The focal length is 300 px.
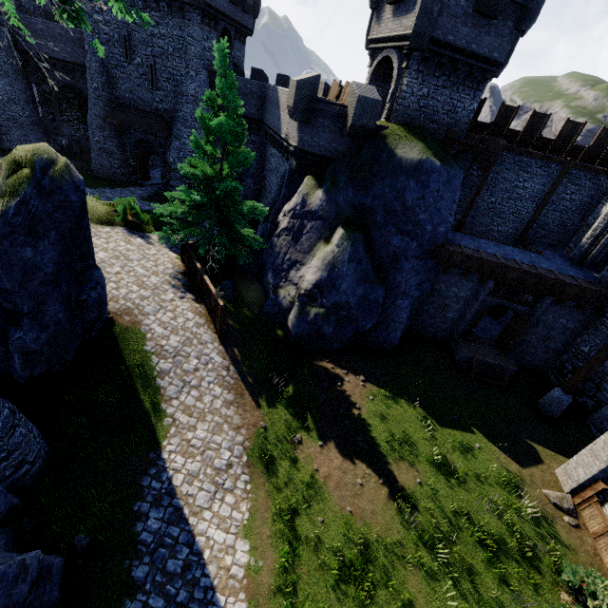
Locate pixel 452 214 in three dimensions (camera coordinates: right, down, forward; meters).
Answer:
(8.02, -4.84, 16.39)

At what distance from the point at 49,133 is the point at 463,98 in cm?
4070

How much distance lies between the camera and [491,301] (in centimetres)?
1705

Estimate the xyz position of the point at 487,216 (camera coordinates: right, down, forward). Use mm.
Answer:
(12793, -6115, 21156)

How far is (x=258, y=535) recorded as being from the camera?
30.4 feet

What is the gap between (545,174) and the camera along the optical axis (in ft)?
63.0

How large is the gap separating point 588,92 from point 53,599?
113038 millimetres

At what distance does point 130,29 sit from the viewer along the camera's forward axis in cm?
2366

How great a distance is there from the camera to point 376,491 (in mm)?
11023

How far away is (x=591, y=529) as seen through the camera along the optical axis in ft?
36.8

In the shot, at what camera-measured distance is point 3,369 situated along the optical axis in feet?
25.9

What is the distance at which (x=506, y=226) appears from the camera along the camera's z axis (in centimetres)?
2123

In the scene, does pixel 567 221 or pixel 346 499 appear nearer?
pixel 346 499

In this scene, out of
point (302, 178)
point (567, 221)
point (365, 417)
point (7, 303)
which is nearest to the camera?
point (7, 303)

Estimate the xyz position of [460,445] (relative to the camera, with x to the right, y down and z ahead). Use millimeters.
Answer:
(6755, 6098, 13141)

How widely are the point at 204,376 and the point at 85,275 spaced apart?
569 centimetres

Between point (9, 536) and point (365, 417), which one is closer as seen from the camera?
point (9, 536)

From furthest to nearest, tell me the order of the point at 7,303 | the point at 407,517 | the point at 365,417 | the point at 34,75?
1. the point at 34,75
2. the point at 365,417
3. the point at 407,517
4. the point at 7,303

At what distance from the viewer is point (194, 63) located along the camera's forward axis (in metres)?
23.9

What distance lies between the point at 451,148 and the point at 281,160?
11.2 m

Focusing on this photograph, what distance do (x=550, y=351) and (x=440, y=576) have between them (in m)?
14.4

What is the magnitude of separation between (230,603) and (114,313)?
10.6 metres

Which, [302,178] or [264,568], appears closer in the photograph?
[264,568]
